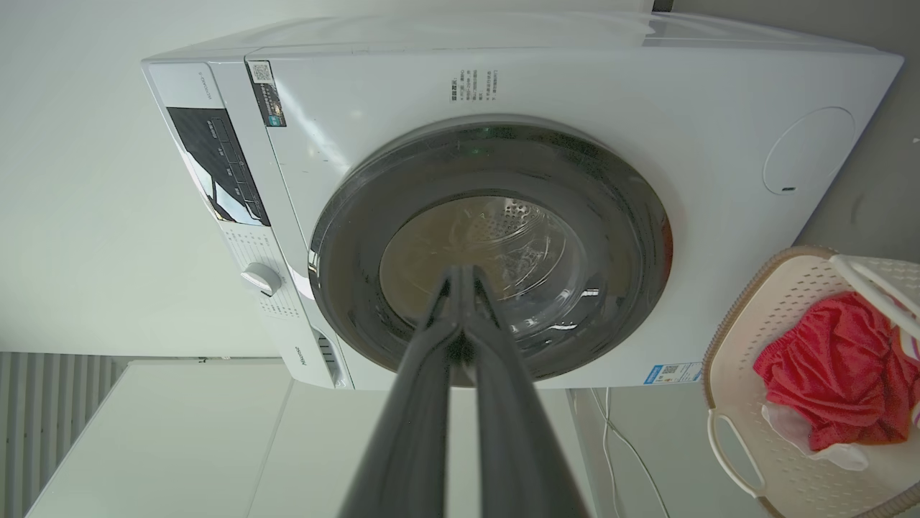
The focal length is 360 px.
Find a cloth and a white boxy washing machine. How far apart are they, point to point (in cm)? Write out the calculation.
Cloth: pixel (835, 373), depth ≈ 38.9 cm
White boxy washing machine: pixel (592, 152), depth ≈ 36.4 cm
Offset across the image ≈ 38.7 cm
Depth offset = 38.9 − 36.4 = 2.5 cm
Straight-line distance = √(offset across the image² + depth offset²) = √(38.7² + 2.5²) = 38.8 cm
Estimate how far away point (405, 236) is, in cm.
50.5
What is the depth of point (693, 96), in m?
0.371
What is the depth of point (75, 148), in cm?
96.8
